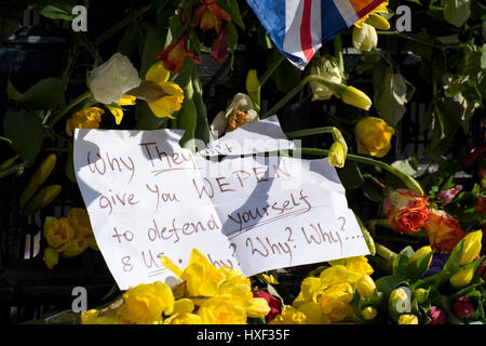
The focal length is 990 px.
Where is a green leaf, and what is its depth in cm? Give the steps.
Position in the image: (390, 94)
Opposite edges: (381, 64), (395, 125)
Size in the image = √((395 − 381)² + (125 − 64)²) = 63 px
True size ≈ 7.2 cm
Distance = focal length × true size / size in the image = 990 × 7.2 / 63 = 113.1 cm
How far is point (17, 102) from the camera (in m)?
0.99
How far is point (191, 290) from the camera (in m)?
0.87
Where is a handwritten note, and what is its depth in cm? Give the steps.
Position in the image: (206, 205)
Opposite edges: (79, 186), (360, 229)
Size in the image = √((360 − 79)² + (229 − 186)²) = 284 px
True size ≈ 28.8 cm
Distance = focal length × true size / size in the image = 990 × 28.8 / 284 = 100.4 cm
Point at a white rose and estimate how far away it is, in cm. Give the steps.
Position in the image: (112, 79)
Opposite edges: (93, 95), (132, 65)
Size in the image = √((132 − 93)² + (95 − 65)²) = 49 px
True size ≈ 4.7 cm
Distance = focal length × true size / size in the image = 990 × 4.7 / 49 = 95.0 cm
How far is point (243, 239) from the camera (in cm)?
100.0
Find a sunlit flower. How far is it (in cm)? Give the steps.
Position in the image: (165, 92)
Opposite edges: (156, 63), (171, 117)
Size in the image = √((171 − 156)² + (117 − 63)²) = 56 px
True size ≈ 5.5 cm
Distance = focal length × true size / size in the image = 990 × 5.5 / 56 = 97.2 cm
